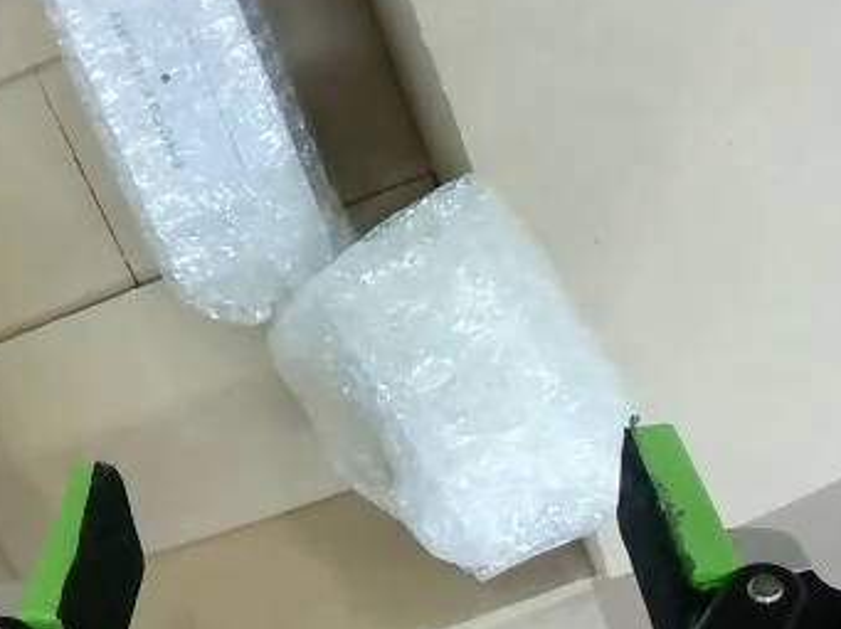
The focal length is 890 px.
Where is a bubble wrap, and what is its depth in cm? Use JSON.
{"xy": [181, 82], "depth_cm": 24.0}
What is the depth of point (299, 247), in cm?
26.1
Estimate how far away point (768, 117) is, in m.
0.221
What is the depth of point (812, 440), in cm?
25.8
